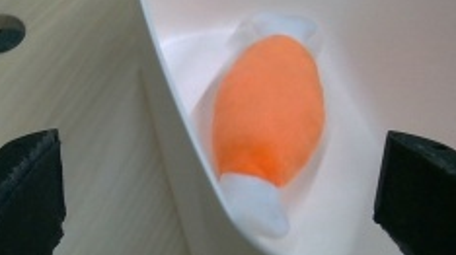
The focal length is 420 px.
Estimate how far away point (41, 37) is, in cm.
36.8
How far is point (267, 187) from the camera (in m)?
0.256
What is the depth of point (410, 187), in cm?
8.8
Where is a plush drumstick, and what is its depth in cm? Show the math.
Position in the image: (267, 123)
Opposite edges: (213, 120), (315, 145)
Span in the image = √((315 − 213)² + (145 − 120)²) = 105 px
Actual span ≈ 6.9 cm
Distance from the camera = focal length × actual span / span in the image = 420 × 6.9 / 105 = 27.6 cm
